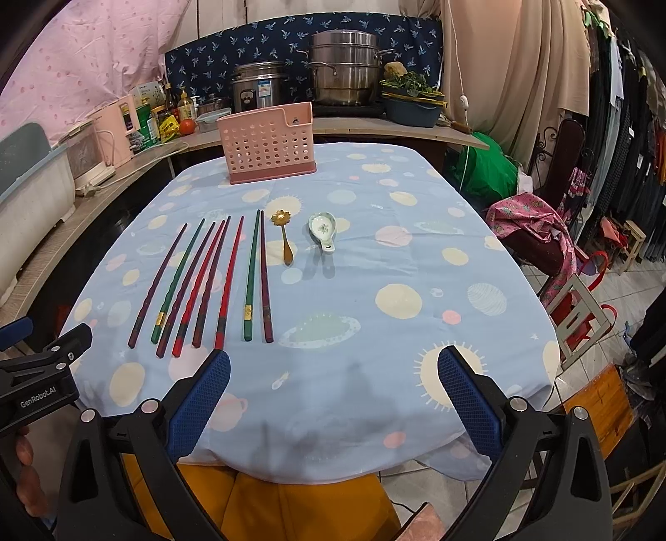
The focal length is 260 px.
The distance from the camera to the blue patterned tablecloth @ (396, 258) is 11.9 in.
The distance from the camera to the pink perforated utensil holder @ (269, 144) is 17.3 in.
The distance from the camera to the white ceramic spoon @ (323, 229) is 13.7 in.
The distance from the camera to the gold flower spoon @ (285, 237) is 13.4 in.
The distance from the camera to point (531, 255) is 31.8 in.
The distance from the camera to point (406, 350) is 8.6 in.
